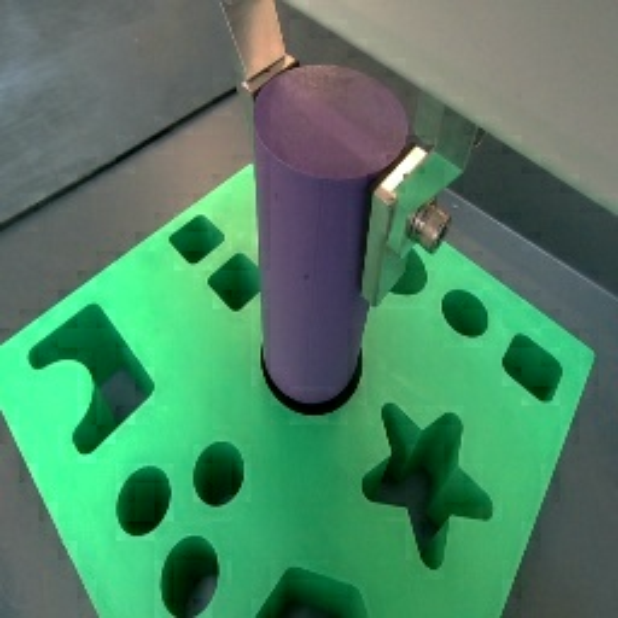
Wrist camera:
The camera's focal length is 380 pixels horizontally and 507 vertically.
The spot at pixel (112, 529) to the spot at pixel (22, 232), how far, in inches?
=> 9.6 in.
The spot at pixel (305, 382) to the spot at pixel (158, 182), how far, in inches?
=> 9.9 in.
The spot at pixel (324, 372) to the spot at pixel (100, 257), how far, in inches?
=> 8.8 in.
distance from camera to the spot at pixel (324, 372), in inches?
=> 6.2 in.
